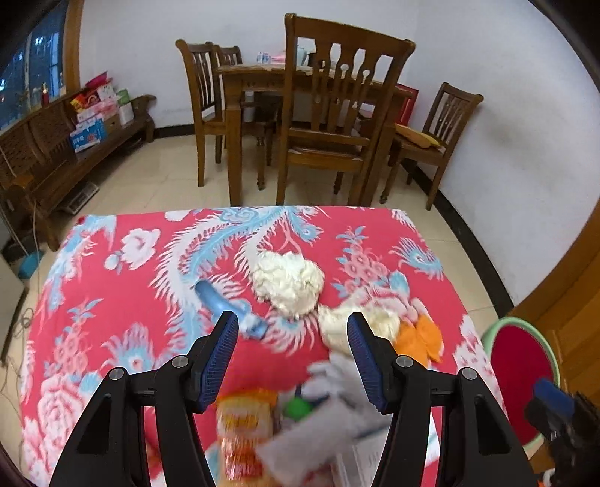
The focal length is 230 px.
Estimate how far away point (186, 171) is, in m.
1.483
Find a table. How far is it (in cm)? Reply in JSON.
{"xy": [123, 296], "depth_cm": 19.8}
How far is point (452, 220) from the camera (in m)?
1.306
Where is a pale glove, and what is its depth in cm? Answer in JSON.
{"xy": [337, 378], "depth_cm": 14.2}
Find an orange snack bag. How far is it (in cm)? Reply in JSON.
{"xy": [243, 430], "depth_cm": 12.1}
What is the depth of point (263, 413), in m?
0.135
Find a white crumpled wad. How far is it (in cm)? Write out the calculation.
Position in the image: (288, 283)
Edges: (255, 260), (317, 302)
Size in the image = sqrt((317 - 255)^2 + (302 - 260)^2) = 75 px
Physical size: about 6.7 cm
Distance from the camera = focal length * physical size / size in the image = 230 * 6.7 / 75 = 20.5 cm
